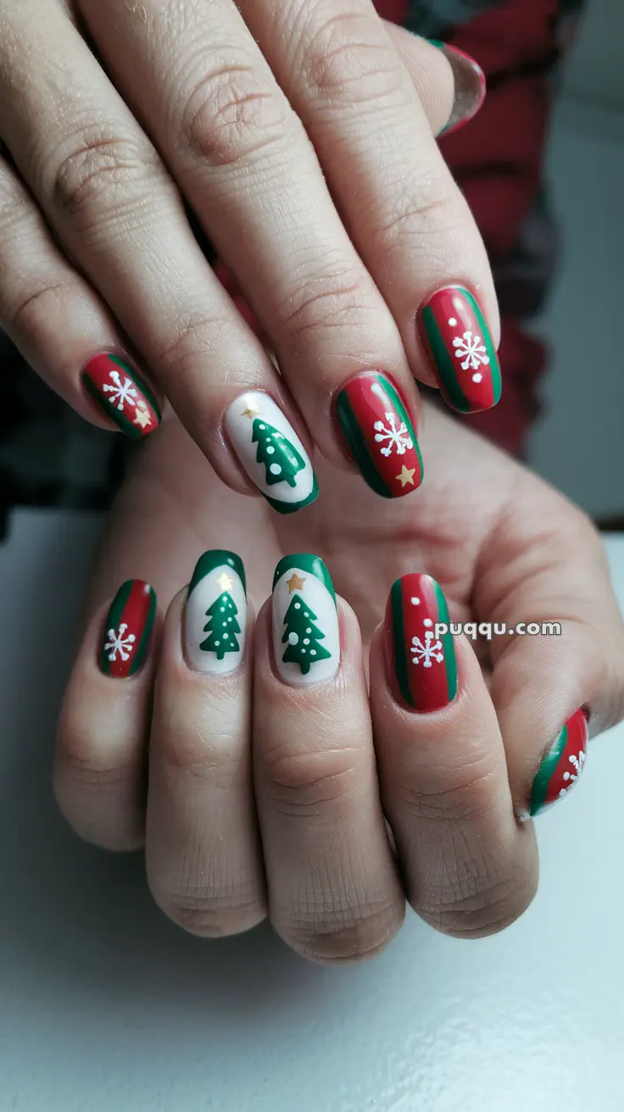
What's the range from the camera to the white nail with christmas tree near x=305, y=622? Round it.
~15 cm
